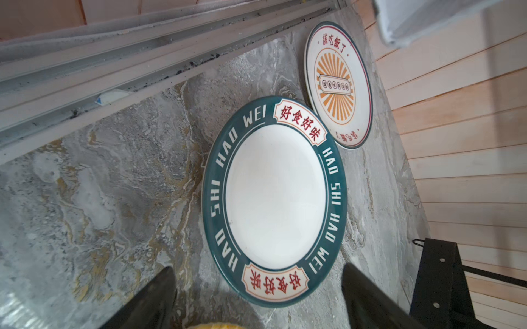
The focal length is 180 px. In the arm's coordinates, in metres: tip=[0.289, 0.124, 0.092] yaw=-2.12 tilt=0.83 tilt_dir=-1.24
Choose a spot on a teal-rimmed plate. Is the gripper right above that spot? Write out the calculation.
Teal-rimmed plate: pixel (275, 199)
Where the gripper would land: (211, 250)
Offset right in the picture ≈ 0.085 m
Offset up in the picture ≈ 0.036 m
Picture right, in the arm's axes = (cos(yaw), sin(yaw)) = (cos(-2.12), sin(-2.12)) = (-0.522, -0.853)
Picture up, in the arm's axes = (-sin(yaw), cos(yaw)) = (0.853, -0.522)
Move = offset right * picture right + offset up * picture up = 0.085 * (-0.522, -0.853) + 0.036 * (0.853, -0.522) = (-0.014, -0.091) m
New position = tip + move = (0.289, 0.124) + (-0.014, -0.091) = (0.275, 0.033) m
Length of the move = sqrt((-0.014)^2 + (-0.091)^2) = 0.092 m
Lined up (within 0.02 m)? 0.092 >= 0.02, so no
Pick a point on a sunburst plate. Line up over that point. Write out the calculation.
Sunburst plate: pixel (336, 85)
Where the gripper would land: (211, 250)
Offset right in the picture ≈ 0.204 m
Offset up in the picture ≈ 0.202 m
Picture right, in the arm's axes = (cos(yaw), sin(yaw)) = (cos(-2.12), sin(-2.12)) = (-0.522, -0.853)
Picture up, in the arm's axes = (-sin(yaw), cos(yaw)) = (0.853, -0.522)
Move = offset right * picture right + offset up * picture up = 0.204 * (-0.522, -0.853) + 0.202 * (0.853, -0.522) = (0.066, -0.279) m
New position = tip + move = (0.289, 0.124) + (0.066, -0.279) = (0.355, -0.155) m
Length of the move = sqrt(0.066^2 + (-0.279)^2) = 0.287 m
Already lined up (within 0.02 m)? 0.287 >= 0.02, so no
